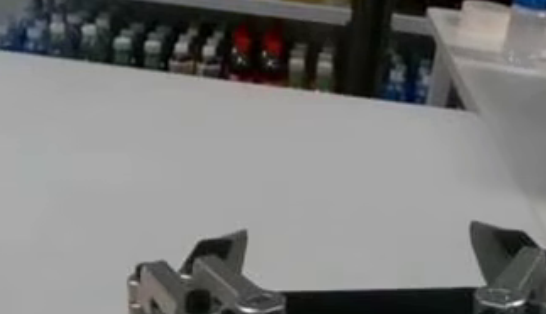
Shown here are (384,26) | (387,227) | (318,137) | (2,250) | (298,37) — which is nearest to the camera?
(2,250)

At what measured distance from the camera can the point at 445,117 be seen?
2.014 ft

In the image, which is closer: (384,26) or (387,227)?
(387,227)

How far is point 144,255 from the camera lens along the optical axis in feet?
1.26

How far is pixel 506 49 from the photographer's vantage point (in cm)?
83.4

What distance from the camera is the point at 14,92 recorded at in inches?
23.03

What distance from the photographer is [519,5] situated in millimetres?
795

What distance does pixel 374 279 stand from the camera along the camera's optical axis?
37.5 cm

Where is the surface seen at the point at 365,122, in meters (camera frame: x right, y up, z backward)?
(0.100, 0.037, -0.589)

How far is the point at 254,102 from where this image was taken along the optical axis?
609 millimetres

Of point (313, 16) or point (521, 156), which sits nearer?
point (521, 156)

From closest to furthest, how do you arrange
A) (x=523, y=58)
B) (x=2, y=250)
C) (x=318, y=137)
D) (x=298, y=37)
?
(x=2, y=250), (x=318, y=137), (x=523, y=58), (x=298, y=37)

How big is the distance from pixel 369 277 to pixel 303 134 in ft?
0.68

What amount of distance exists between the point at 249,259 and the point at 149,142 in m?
0.18

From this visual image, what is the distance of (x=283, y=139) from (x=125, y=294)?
0.23m

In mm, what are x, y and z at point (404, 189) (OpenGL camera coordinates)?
(114, -28, -475)

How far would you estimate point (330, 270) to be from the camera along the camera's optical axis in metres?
0.38

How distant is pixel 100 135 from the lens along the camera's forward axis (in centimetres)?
52.1

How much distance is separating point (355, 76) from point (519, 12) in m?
0.51

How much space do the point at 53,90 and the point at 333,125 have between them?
0.939 feet

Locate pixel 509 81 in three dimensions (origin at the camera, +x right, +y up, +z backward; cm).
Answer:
(33.9, 10.7, -75.9)

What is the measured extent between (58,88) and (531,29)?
65.5cm

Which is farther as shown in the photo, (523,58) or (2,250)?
(523,58)
